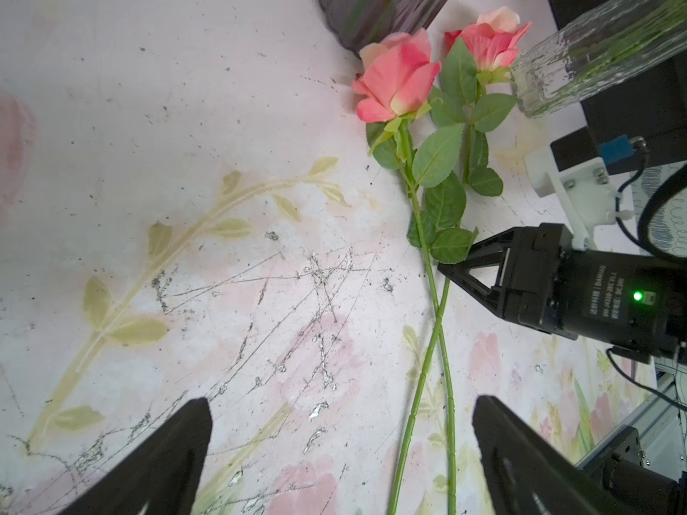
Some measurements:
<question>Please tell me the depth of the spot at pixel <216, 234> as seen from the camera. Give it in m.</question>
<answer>Approximately 0.196 m</answer>
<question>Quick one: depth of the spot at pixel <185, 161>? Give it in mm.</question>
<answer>Approximately 189 mm</answer>
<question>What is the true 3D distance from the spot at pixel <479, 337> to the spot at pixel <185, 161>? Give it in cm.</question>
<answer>Approximately 31.5 cm</answer>
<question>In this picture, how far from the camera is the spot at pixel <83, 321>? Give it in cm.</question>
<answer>Approximately 16.2 cm</answer>
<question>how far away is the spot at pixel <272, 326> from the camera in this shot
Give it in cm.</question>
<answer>Approximately 21.2 cm</answer>
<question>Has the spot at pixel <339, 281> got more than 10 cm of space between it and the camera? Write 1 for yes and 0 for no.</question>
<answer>1</answer>
